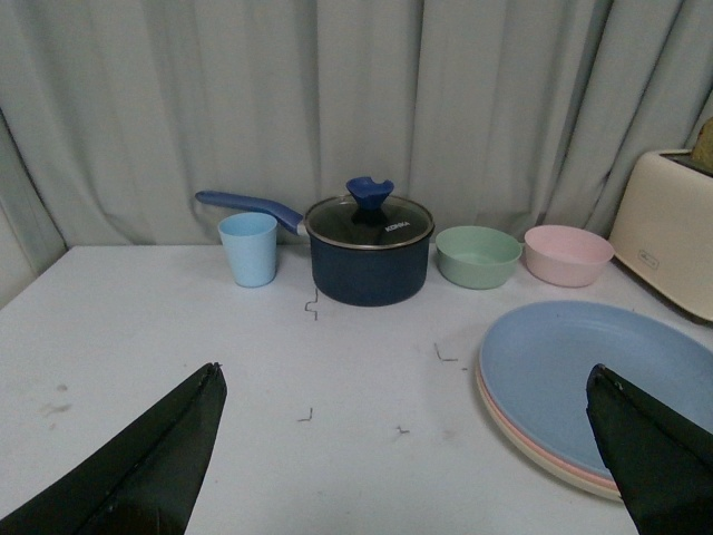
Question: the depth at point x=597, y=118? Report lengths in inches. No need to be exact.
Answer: 24in, roughly.

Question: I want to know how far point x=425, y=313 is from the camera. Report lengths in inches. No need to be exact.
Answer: Somewhere near 22in.

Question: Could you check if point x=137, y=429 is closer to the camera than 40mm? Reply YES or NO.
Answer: NO

